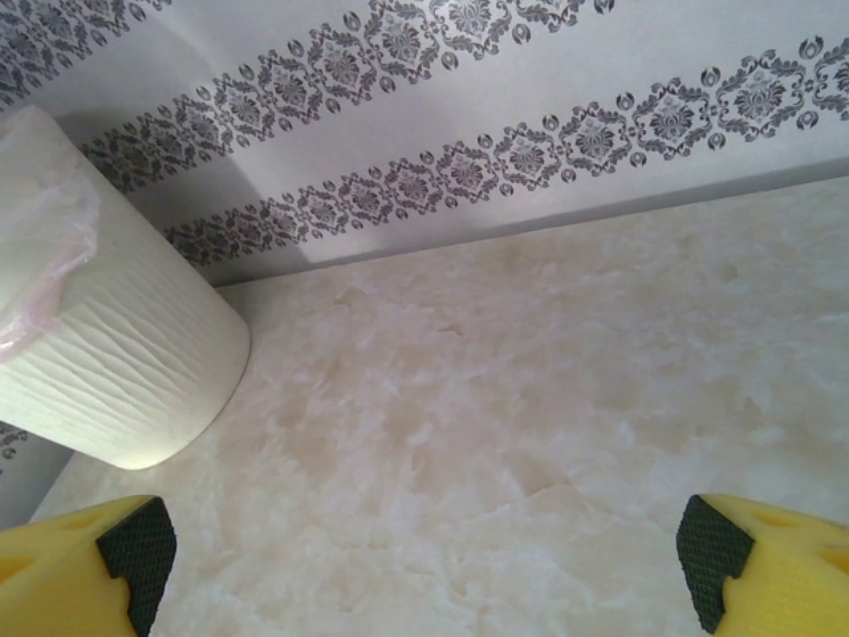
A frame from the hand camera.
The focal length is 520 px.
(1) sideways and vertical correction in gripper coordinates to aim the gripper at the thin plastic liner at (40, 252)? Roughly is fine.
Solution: Left: 29 cm / down: 5 cm
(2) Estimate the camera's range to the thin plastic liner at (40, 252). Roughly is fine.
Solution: Around 39 cm
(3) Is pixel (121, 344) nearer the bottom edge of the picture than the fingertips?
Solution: No
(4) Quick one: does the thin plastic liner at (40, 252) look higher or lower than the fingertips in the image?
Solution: Higher
